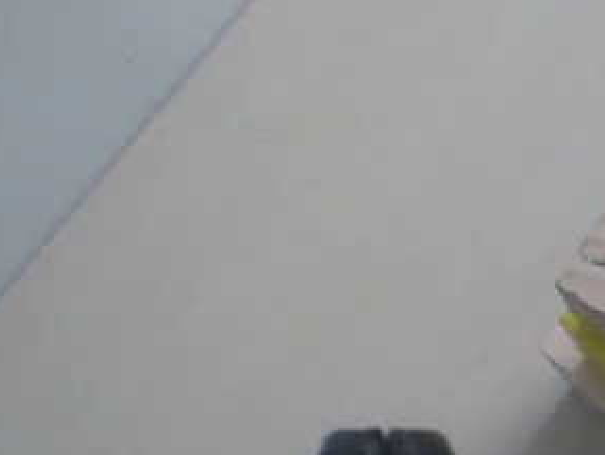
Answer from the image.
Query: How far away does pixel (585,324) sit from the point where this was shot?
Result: 373 mm
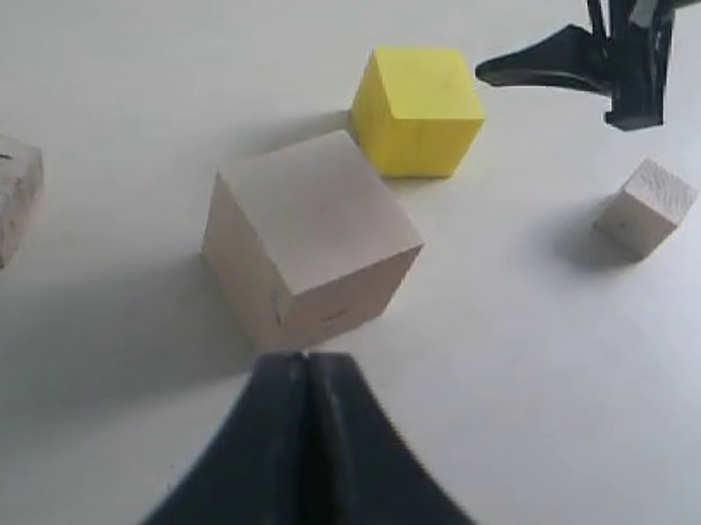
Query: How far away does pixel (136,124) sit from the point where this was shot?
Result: 521 mm
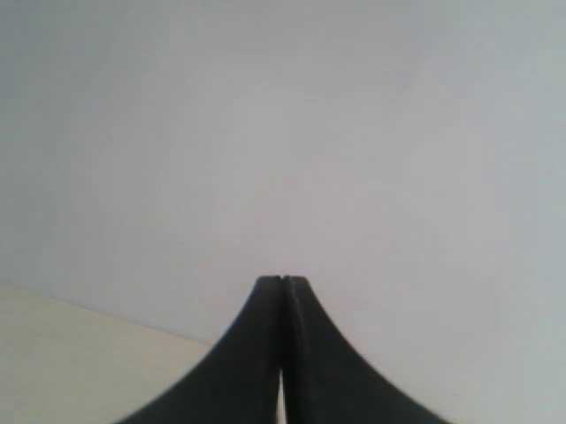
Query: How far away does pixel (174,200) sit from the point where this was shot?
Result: 659 mm
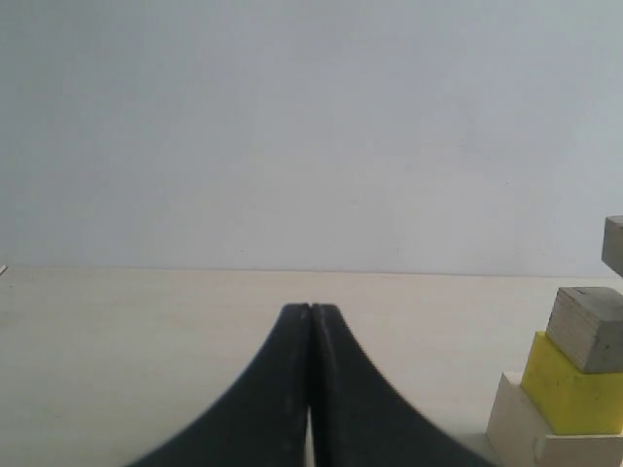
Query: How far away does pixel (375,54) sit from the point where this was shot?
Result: 650 mm
